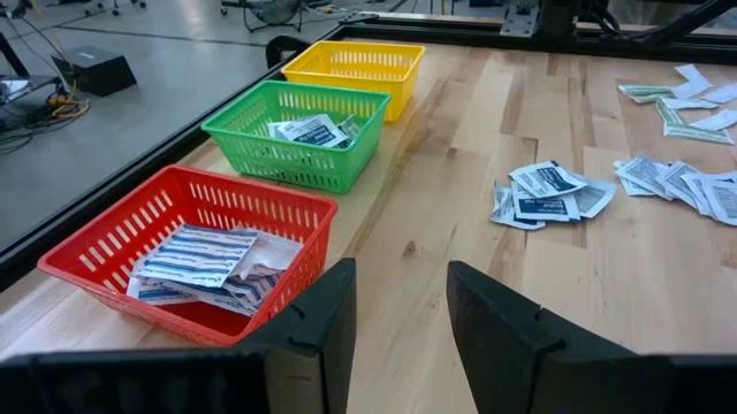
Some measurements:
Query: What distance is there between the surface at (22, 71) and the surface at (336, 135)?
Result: 358.6 cm
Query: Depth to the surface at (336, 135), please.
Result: 35.5 cm
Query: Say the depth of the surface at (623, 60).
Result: 55.2 cm
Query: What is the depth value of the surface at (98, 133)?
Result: 224.8 cm
